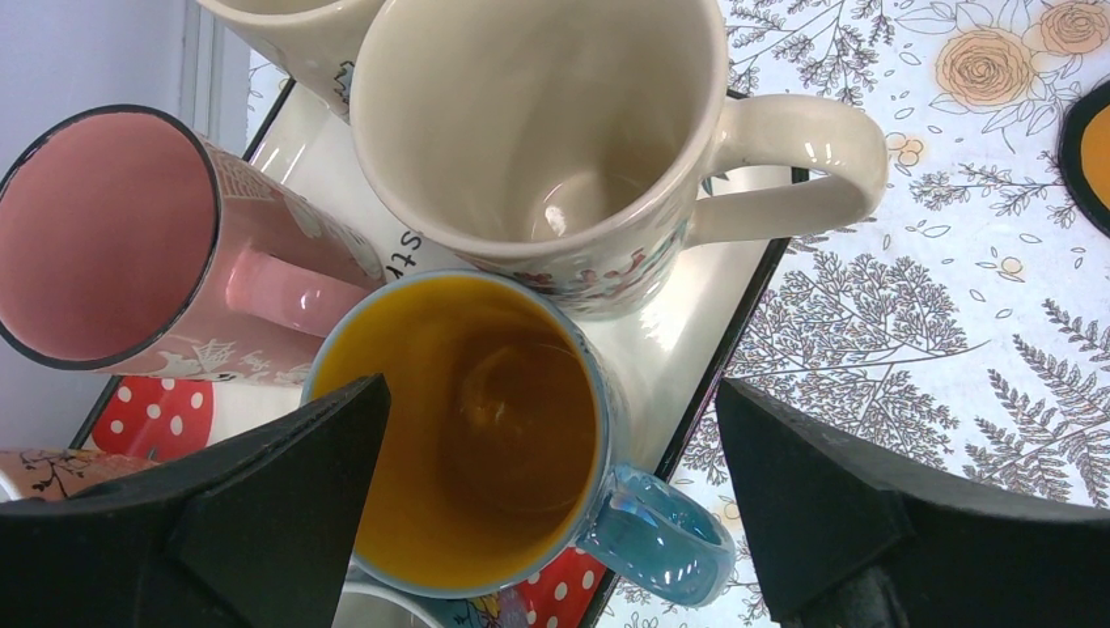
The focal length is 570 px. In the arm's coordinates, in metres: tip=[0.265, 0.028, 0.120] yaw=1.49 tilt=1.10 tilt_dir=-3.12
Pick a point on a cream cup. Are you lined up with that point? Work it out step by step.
Cream cup: at (549, 118)
Spot straight below the gripper: (593, 411)
Error right in the image ≈ -0.010 m
Error up in the image ≈ 0.109 m
Image right, in the arm's axes = (cos(yaw), sin(yaw)) = (cos(1.49), sin(1.49)) = (0.081, 0.997)
Image up, in the arm's axes = (-sin(yaw), cos(yaw)) = (-0.997, 0.081)
Move = error right × image right + error up × image up = -0.010 × (0.081, 0.997) + 0.109 × (-0.997, 0.081) = (-0.109, -0.001) m
New position = tip + move = (0.265, 0.028) + (-0.109, -0.001) = (0.156, 0.027) m
Distance to move = √((-0.109)² + (-0.001)²) = 0.109 m
Lined up (within 0.02 m)? 0.109 ≥ 0.02, so no
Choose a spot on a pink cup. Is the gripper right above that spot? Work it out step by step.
Pink cup: at (105, 236)
Spot straight below the gripper: (593, 411)
Error right in the image ≈ -0.165 m
Error up in the image ≈ 0.058 m
Image right, in the arm's axes = (cos(yaw), sin(yaw)) = (cos(1.49), sin(1.49)) = (0.081, 0.997)
Image up, in the arm's axes = (-sin(yaw), cos(yaw)) = (-0.997, 0.081)
Move = error right × image right + error up × image up = -0.165 × (0.081, 0.997) + 0.058 × (-0.997, 0.081) = (-0.071, -0.160) m
New position = tip + move = (0.265, 0.028) + (-0.071, -0.160) = (0.194, -0.132) m
Distance to move = √((-0.071)² + (-0.160)²) = 0.175 m
Lined up (within 0.02 m)? 0.175 ≥ 0.02, so no
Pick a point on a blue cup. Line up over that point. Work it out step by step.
Blue cup: at (458, 432)
Spot straight below the gripper: (593, 411)
Error right in the image ≈ -0.058 m
Error up in the image ≈ -0.009 m
Image right, in the arm's axes = (cos(yaw), sin(yaw)) = (cos(1.49), sin(1.49)) = (0.081, 0.997)
Image up, in the arm's axes = (-sin(yaw), cos(yaw)) = (-0.997, 0.081)
Move = error right × image right + error up × image up = -0.058 × (0.081, 0.997) + (-0.009) × (-0.997, 0.081) = (0.004, -0.059) m
New position = tip + move = (0.265, 0.028) + (0.004, -0.059) = (0.269, -0.031) m
Distance to move = √(0.004² + (-0.059)²) = 0.059 m
Lined up already (within 0.02 m)? 0.059 ≥ 0.02, so no
